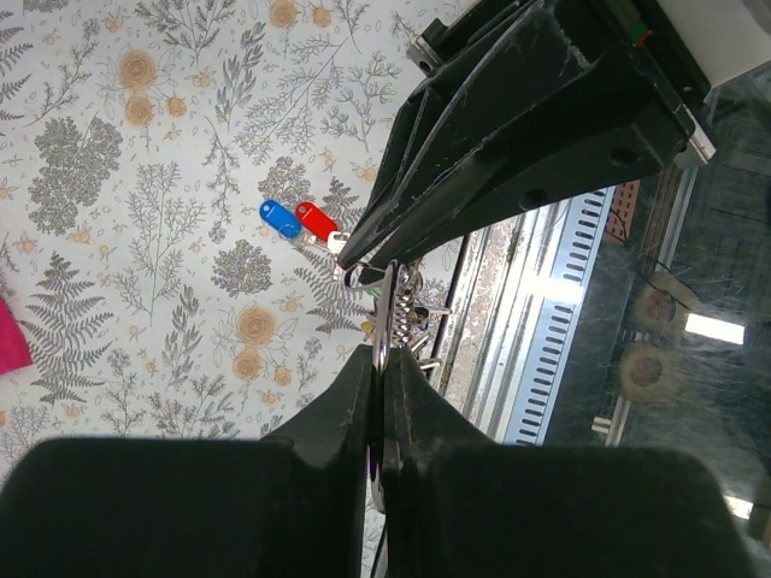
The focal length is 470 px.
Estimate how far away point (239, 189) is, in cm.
47.8
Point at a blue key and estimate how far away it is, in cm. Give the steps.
Location: (274, 213)
Edge pixels: (262, 203), (299, 235)
Apparent size = √((299 - 262)² + (235 - 203)²) = 49 px
Physical size ≈ 4.9 cm
Depth = focal length × physical size / apparent size = 470 × 4.9 / 49 = 47.0 cm
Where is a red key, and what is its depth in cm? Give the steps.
Location: (309, 213)
Edge pixels: (298, 205), (329, 233)
Apparent size = √((329 - 298)² + (233 - 205)²) = 42 px
Physical size ≈ 4.0 cm
Depth = focal length × physical size / apparent size = 470 × 4.0 / 42 = 44.8 cm
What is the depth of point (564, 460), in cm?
3.3
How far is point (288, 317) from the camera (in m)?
0.481
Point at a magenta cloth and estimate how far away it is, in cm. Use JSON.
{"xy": [17, 343], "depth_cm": 47.5}
